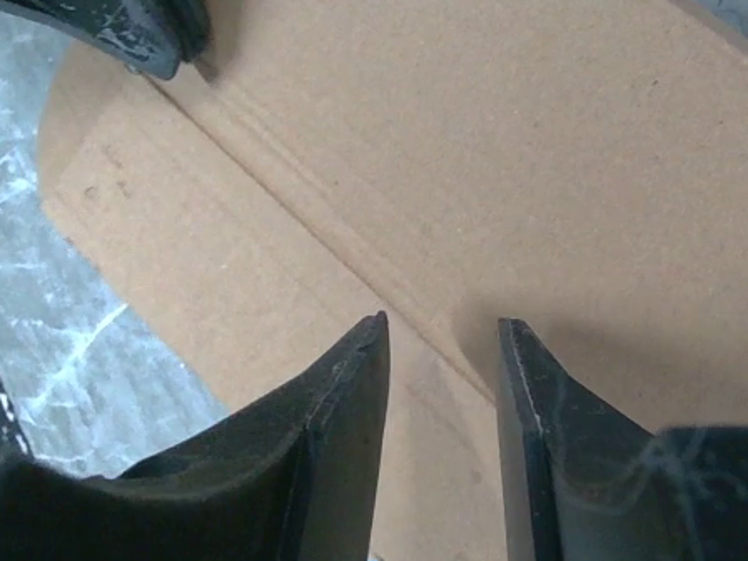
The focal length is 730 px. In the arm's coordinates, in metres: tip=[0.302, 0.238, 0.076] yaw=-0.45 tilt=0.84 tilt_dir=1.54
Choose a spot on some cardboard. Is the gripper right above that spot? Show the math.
Cardboard: at (470, 139)
Going straight down, the gripper lands at: (469, 322)
Gap right in the image ≈ 0.001 m
Gap up in the image ≈ 0.040 m
Image right, in the arm's axes = (cos(yaw), sin(yaw)) = (cos(-0.45), sin(-0.45)) = (0.900, -0.435)
Image up, in the arm's axes = (-sin(yaw), cos(yaw)) = (0.435, 0.900)
Move = gap right × image right + gap up × image up = 0.001 × (0.900, -0.435) + 0.040 × (0.435, 0.900) = (0.018, 0.036) m
New position = tip + move = (0.302, 0.238) + (0.018, 0.036) = (0.320, 0.274) m
Distance to move = √(0.018² + 0.036²) = 0.040 m
Lined up (within 0.02 m)? 0.040 ≥ 0.02, so no
